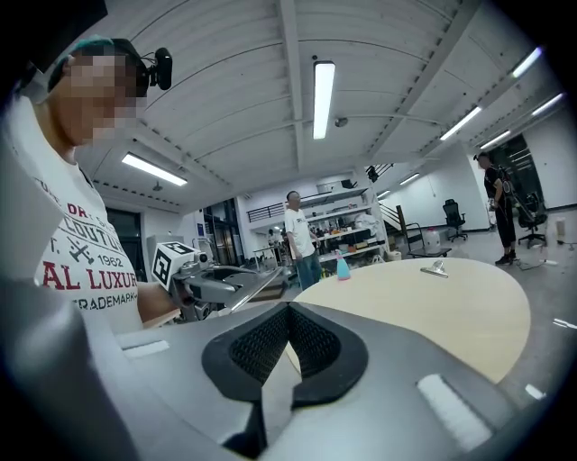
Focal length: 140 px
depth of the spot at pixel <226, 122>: 152 cm
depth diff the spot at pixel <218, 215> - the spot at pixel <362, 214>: 216 cm
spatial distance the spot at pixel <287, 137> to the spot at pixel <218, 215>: 392 cm
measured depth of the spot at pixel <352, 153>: 297 cm
